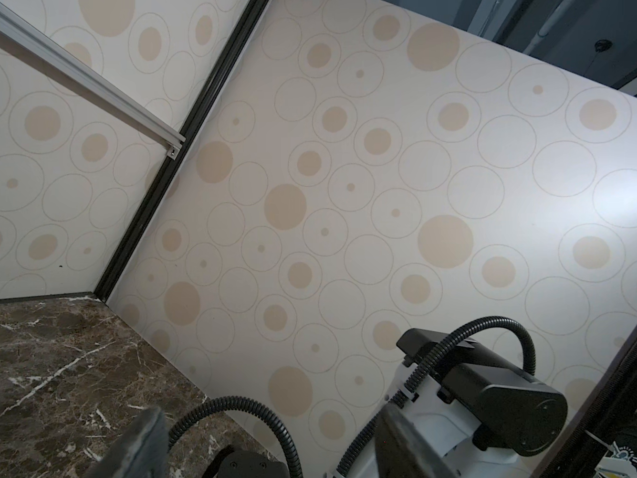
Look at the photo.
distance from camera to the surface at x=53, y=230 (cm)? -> 58.8 cm
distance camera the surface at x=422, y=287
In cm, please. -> 72.1 cm
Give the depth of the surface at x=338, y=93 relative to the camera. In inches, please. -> 30.4 in
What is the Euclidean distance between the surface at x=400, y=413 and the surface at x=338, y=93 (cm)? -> 77.3 cm
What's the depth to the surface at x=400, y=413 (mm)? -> 90 mm
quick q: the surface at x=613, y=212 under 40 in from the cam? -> yes
